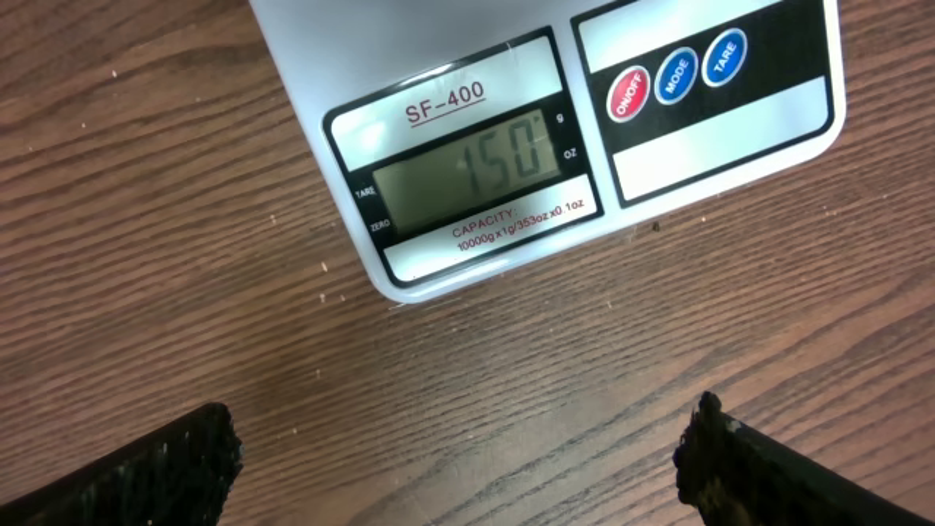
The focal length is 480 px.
The scale at x=520, y=123 is to the right of the end effector, true? (yes/no)
Yes.
To get my fingers lined up with the display at x=436, y=184, which way and how far do I move sideways? Tell me briefly.
0.9 centimetres left, roughly.
Approach-axis distance from fingertips to the display at x=436, y=184, please. Tell me briefly.
Approx. 6.4 centimetres.
What's the forward offset of the scale at x=520, y=123 from the fingertips along the tool axis? Tell me briefly.
6.8 centimetres from the fingertips.
